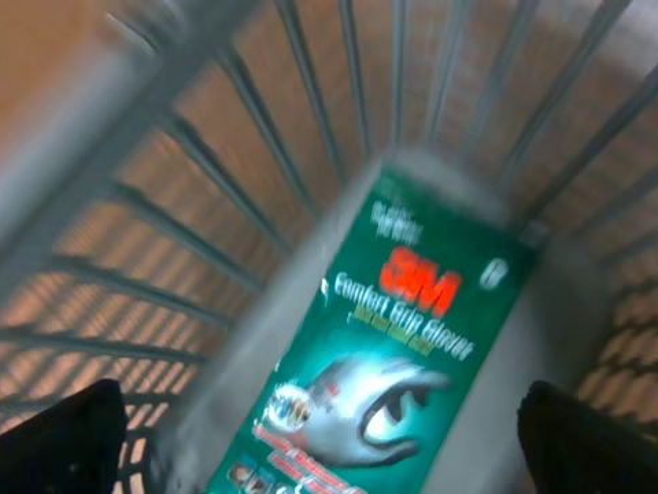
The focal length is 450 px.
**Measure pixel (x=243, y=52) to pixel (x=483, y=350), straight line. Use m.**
0.270

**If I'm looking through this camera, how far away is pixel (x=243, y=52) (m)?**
0.189

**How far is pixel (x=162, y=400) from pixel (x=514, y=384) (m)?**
0.263

